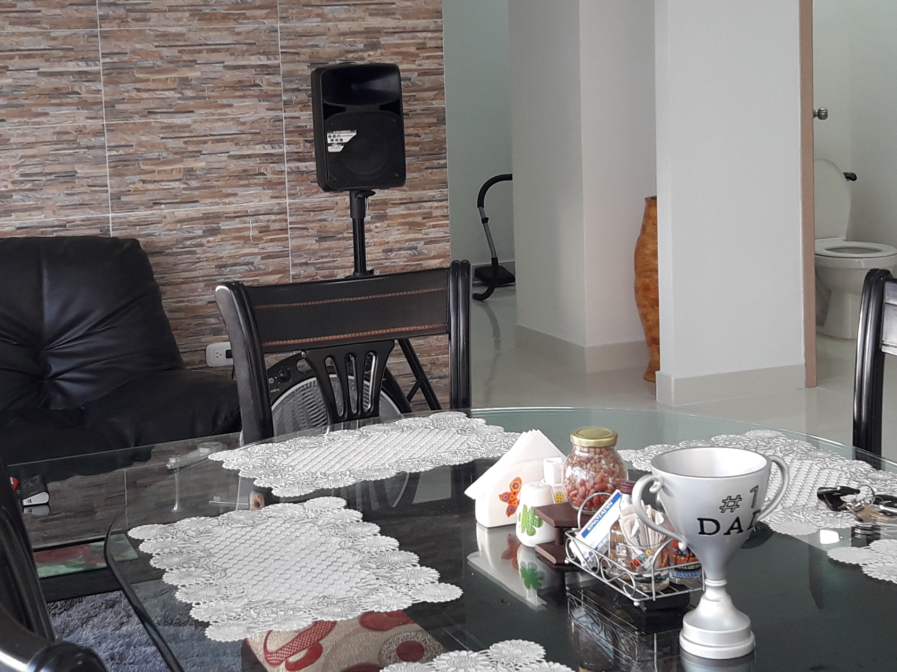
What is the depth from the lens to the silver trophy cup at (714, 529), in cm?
171.7
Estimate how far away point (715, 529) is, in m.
1.652
